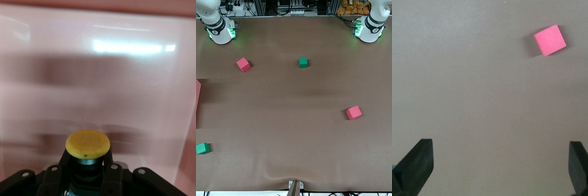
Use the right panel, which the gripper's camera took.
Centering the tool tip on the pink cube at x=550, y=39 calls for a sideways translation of 0.09 m to the right.
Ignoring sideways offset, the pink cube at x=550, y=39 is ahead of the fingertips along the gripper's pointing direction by 0.41 m.
